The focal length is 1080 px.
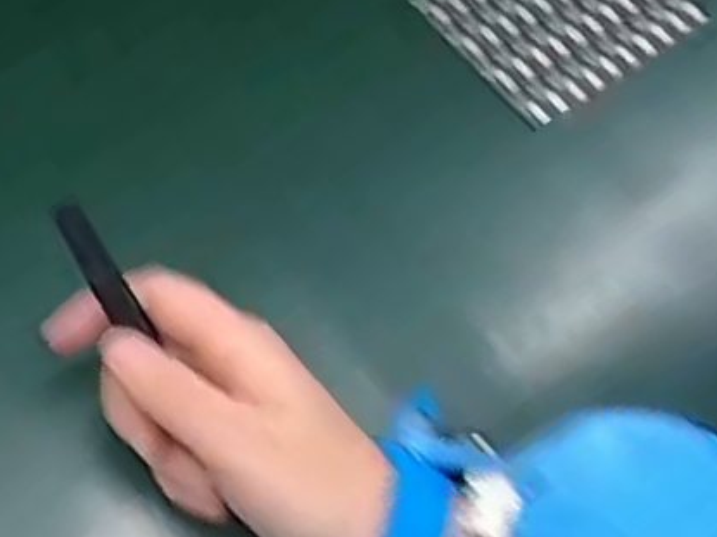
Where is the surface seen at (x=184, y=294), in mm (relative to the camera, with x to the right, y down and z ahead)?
(-57, 9, 352)

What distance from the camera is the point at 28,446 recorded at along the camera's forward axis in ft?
1.359

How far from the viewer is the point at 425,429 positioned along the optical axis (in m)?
0.381

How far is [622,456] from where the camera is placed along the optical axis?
0.392 m

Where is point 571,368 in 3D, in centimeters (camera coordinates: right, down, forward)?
(11.3, 5.5, 70.8)

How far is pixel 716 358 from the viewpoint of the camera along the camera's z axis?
667 mm

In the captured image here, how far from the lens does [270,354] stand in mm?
349

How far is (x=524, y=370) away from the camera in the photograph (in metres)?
0.705

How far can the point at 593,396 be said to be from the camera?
698 mm

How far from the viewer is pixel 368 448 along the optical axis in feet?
1.177

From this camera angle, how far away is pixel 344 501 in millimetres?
344
